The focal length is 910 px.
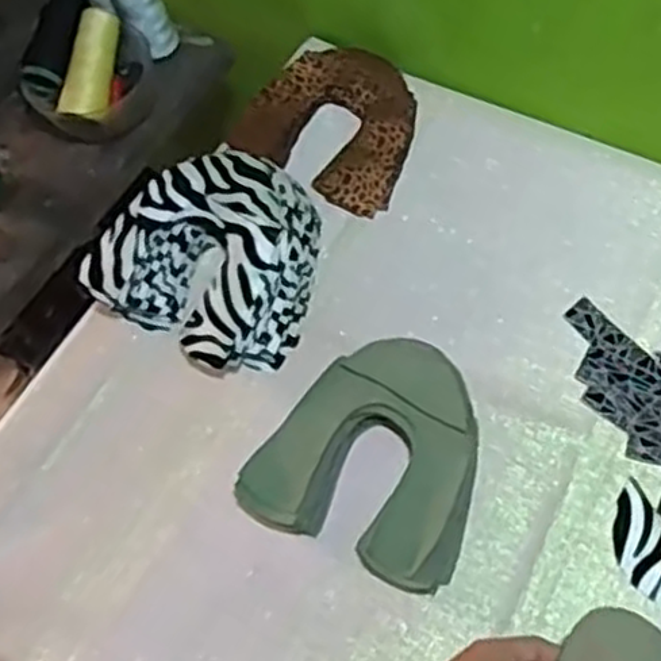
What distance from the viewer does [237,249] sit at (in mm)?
749

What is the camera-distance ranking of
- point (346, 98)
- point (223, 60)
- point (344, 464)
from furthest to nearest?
point (223, 60) > point (346, 98) > point (344, 464)

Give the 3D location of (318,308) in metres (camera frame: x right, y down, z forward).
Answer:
(-0.009, -0.019, 0.781)

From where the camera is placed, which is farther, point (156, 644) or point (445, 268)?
point (445, 268)

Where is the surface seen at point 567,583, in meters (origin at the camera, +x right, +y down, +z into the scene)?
(0.167, 0.178, 0.643)

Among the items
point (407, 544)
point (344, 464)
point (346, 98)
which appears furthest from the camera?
point (346, 98)

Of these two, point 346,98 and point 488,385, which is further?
point 346,98

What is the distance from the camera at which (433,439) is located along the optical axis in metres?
0.670

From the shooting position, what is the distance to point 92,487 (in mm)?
736

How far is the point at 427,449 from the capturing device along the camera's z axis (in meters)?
0.669

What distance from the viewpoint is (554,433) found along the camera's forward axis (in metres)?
0.693

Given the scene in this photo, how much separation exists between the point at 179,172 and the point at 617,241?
37.2 cm

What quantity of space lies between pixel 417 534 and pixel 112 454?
253mm

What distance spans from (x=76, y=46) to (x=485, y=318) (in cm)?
46.6

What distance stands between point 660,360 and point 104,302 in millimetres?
452

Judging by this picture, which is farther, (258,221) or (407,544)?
(258,221)

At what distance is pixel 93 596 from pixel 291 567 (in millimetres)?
144

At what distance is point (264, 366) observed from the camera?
0.762 m

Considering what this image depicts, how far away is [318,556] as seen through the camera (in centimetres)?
68.9

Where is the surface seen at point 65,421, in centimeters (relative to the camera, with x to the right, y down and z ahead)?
(-20.7, 7.0, 75.9)

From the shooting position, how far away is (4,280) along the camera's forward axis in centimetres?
85.6

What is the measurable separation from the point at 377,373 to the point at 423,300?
0.095m

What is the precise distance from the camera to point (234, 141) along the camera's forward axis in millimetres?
836
